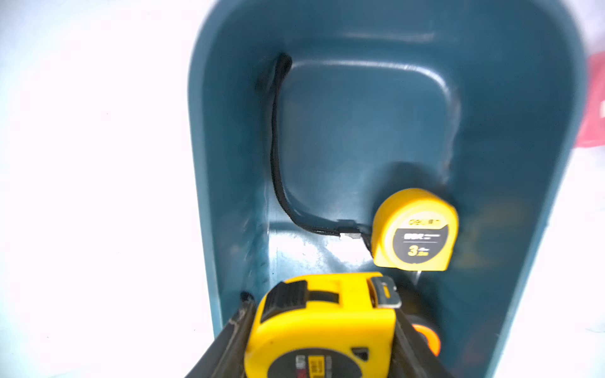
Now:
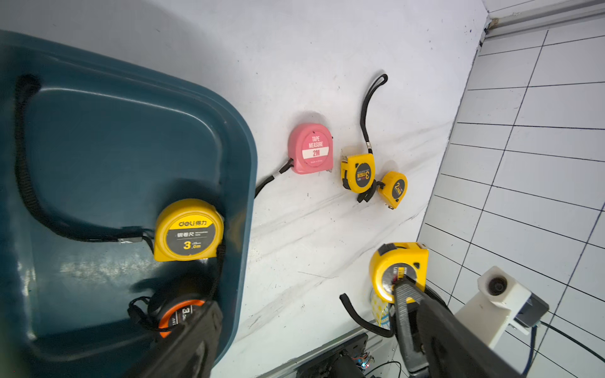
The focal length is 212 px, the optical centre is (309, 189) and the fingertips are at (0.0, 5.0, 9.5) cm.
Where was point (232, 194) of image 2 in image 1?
[479, 180]
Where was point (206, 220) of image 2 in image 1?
[440, 219]
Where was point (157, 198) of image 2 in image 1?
[372, 187]
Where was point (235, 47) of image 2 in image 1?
out of view
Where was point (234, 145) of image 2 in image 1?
[497, 99]
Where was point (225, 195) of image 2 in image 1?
[458, 184]
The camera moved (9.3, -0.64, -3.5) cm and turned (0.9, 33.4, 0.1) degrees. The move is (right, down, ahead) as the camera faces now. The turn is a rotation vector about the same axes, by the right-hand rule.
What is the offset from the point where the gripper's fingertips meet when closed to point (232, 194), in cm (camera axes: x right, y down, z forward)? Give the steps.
Same point in image 1: (479, 180)
Lens distortion: small
Corrected for the turn = (479, 180) rotated by (-0.9, -33.4, -0.1) degrees = (329, 185)
Shift in x = 329 - 232 = 97 px
Pixels from centre = 329 - 309 = 20 px
Depth = (focal length * move right - pixels from centre * move ahead) / shift = (212 * 9.3 - 20 * (-3.5)) / 97 = (1971.6 - (-70)) / 97 = 2041.6 / 97 = 21.0 cm
Right of the camera = (x - centre x) * depth / focal length = (232 - 309) * 21.0 / 212 = -7.6 cm
Down from the camera = (y - centre y) * depth / focal length = (194 - 189) * 21.0 / 212 = 0.5 cm
Offset = (right, down, depth) - fingertips = (-7.6, 0.5, 21.0) - (0.0, 5.0, 9.5) = (-7.6, -4.5, 11.5) cm
Between the fingers? no
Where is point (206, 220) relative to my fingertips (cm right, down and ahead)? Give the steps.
Same point in image 1: (440, 219)
Lens distortion: small
Corrected for the turn = (440, 219) rotated by (-0.9, -33.4, -0.1) degrees = (303, 218)
Shift in x = 303 - 206 = 97 px
Pixels from centre = 303 - 309 = -6 px
Depth = (focal length * move right - pixels from centre * move ahead) / shift = (212 * 9.3 - (-6) * (-3.5)) / 97 = (1971.6 - 21) / 97 = 1950.6 / 97 = 20.1 cm
Right of the camera = (x - centre x) * depth / focal length = (206 - 309) * 20.1 / 212 = -9.8 cm
Down from the camera = (y - centre y) * depth / focal length = (220 - 189) * 20.1 / 212 = 2.9 cm
Offset = (right, down, depth) - fingertips = (-9.8, 2.9, 20.1) - (0.0, 5.0, 9.5) = (-9.8, -2.1, 10.6) cm
Between the fingers? no
